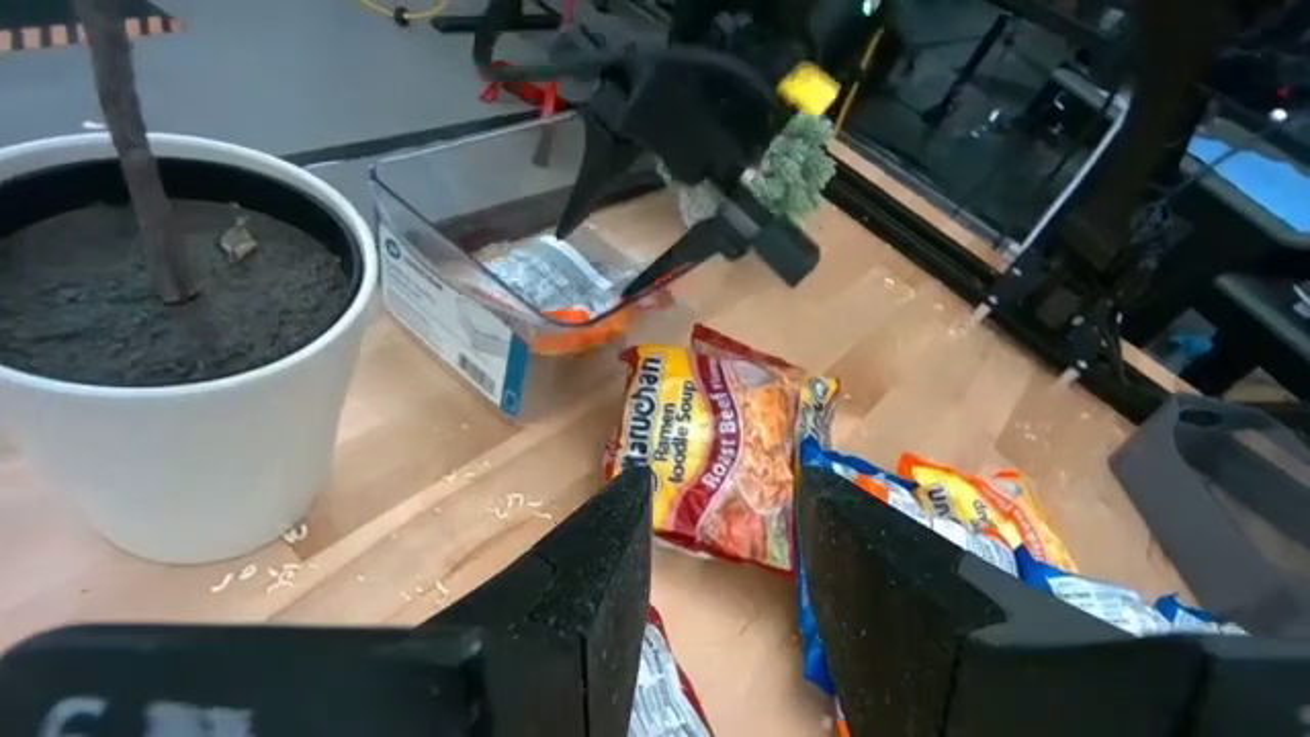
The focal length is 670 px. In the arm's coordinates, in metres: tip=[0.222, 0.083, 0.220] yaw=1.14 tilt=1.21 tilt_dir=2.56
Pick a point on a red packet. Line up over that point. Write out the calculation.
Red packet: pixel (717, 439)
Spot straight below the gripper: below the picture
Gap right in the picture: about 0.092 m
Gap up in the picture: about 0.186 m
Picture right, in the arm's axes = (cos(yaw), sin(yaw)) = (cos(1.14), sin(1.14)) = (0.418, 0.909)
Picture up, in the arm's axes = (-sin(yaw), cos(yaw)) = (-0.909, 0.418)
Move = gap right * picture right + gap up * picture up = 0.092 * (0.418, 0.909) + 0.186 * (-0.909, 0.418) = (-0.131, 0.161) m
Target = tip + move = (0.222, 0.083) + (-0.131, 0.161) = (0.091, 0.244) m
Distance to move = sqrt((-0.131)^2 + 0.161^2) = 0.208 m
Lined up before moving (within 0.02 m)? 0.208 >= 0.02, so no
